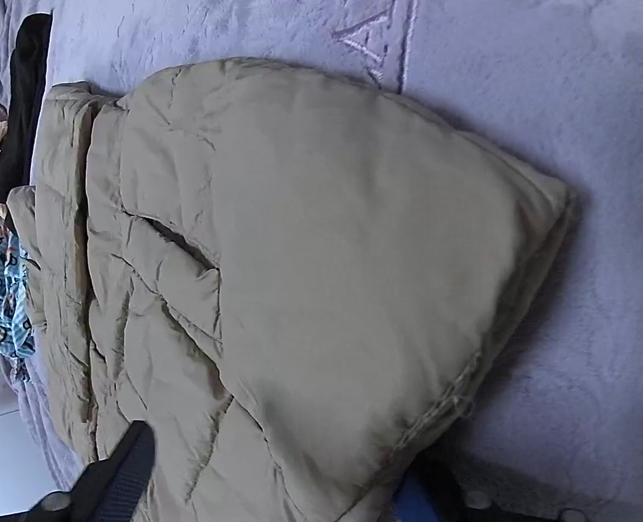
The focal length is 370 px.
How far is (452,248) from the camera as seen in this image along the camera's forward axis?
2.87 inches

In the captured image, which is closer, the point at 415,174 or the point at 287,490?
the point at 415,174

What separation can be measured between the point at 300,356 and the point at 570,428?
78 millimetres

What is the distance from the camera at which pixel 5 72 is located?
0.781 metres

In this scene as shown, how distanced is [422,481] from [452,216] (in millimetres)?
64

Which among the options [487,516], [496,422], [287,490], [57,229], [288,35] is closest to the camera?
[487,516]

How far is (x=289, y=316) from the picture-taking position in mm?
106

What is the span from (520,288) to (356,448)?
0.192 feet

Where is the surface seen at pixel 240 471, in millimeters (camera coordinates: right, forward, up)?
(-32, 134, -86)

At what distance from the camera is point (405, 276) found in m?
0.081

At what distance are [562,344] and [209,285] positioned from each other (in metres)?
0.128

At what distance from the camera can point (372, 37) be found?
4.24 inches

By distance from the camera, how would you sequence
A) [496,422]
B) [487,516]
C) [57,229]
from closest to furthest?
[487,516] < [496,422] < [57,229]

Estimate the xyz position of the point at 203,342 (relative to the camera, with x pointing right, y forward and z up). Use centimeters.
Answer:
(-5.1, 15.3, -3.5)

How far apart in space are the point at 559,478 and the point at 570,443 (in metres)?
0.011

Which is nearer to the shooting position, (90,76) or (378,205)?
(378,205)

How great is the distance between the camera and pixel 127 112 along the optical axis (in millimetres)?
219

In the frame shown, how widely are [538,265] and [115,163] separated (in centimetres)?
25.7

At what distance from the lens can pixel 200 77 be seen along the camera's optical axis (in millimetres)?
144

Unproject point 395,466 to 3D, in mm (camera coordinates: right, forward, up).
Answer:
(22, 88, -54)

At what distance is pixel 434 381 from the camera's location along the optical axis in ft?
0.252

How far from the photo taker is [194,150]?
15.3 centimetres

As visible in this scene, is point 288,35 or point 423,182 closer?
point 423,182
